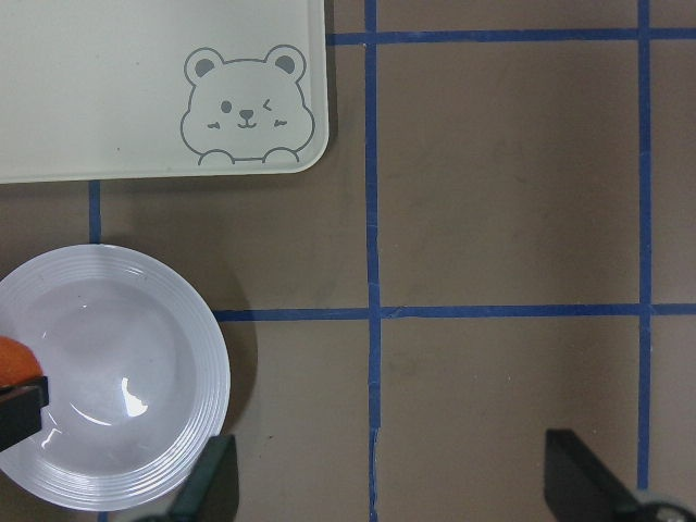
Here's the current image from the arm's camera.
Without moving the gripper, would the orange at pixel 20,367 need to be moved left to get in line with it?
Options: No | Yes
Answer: No
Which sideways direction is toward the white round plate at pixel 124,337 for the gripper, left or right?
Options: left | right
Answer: left
